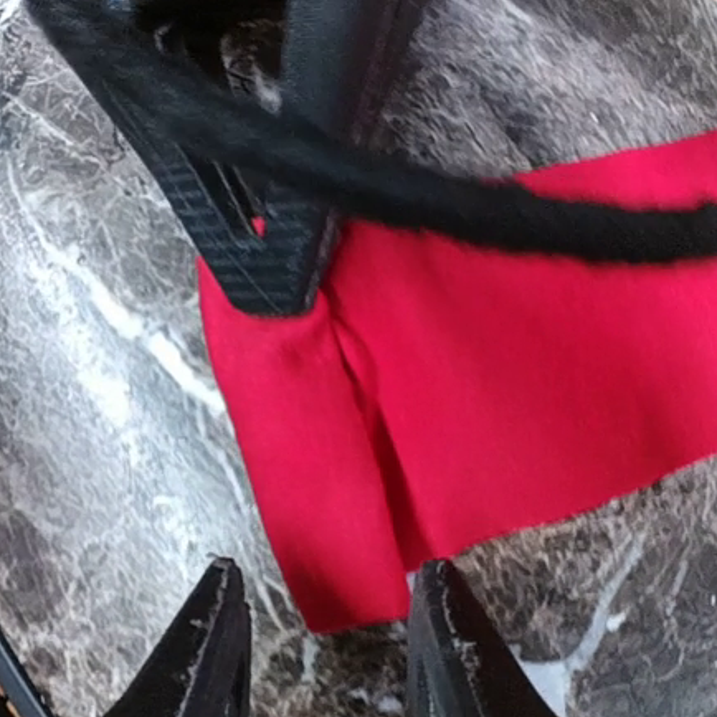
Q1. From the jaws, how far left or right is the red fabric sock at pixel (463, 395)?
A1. Right 0.03 meters

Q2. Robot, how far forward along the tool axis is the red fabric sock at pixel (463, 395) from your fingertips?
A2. 0.05 meters

